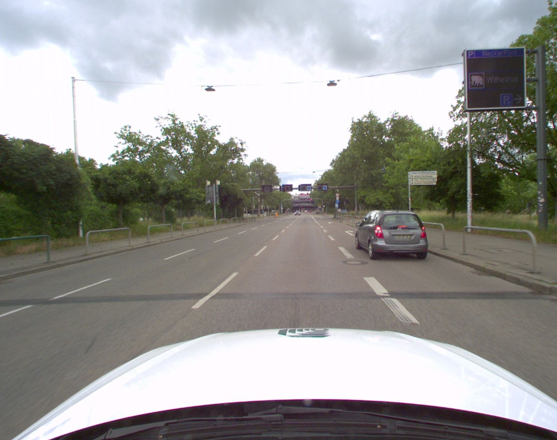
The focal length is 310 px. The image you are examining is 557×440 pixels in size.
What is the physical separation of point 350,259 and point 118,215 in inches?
702

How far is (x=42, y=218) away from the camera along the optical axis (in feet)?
51.5

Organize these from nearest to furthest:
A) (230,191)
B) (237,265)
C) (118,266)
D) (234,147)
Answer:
(237,265) < (118,266) < (234,147) < (230,191)

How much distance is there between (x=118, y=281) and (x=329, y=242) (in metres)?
9.38

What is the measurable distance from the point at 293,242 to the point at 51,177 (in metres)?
10.8

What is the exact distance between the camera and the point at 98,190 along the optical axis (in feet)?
68.1

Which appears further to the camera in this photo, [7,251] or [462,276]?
[7,251]

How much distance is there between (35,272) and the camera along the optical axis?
32.4 feet

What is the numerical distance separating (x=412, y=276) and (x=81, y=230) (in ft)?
59.4

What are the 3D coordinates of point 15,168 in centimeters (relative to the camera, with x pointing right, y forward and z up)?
(-1047, 1316, 207)

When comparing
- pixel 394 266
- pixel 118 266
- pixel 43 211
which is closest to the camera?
pixel 394 266

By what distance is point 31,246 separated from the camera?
46.4 feet

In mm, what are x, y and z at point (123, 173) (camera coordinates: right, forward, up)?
(-10031, 20936, 2999)

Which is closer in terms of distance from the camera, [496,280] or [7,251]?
[496,280]

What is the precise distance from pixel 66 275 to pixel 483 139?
1814 centimetres

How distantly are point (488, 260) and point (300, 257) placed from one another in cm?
539

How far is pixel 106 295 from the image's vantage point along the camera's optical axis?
6.48 m

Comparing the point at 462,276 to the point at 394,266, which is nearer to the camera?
the point at 462,276

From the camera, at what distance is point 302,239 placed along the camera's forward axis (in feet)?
52.8

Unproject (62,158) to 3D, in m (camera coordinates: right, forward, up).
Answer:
(-9.53, 14.43, 2.71)

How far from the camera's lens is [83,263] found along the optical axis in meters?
11.3

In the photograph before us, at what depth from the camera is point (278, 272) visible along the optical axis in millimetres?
7873

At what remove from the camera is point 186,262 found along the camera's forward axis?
10209mm
